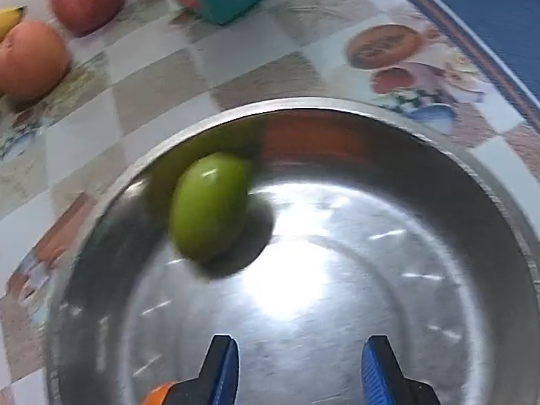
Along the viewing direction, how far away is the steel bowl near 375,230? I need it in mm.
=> 205 millimeters, roughly.
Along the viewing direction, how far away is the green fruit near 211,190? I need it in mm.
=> 195 millimeters, roughly.
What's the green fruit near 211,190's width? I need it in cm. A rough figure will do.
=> roughly 4 centimeters
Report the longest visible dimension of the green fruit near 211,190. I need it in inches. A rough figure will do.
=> It measures roughly 2 inches.
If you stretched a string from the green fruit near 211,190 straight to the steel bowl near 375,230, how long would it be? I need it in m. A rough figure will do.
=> The distance is about 0.08 meters.
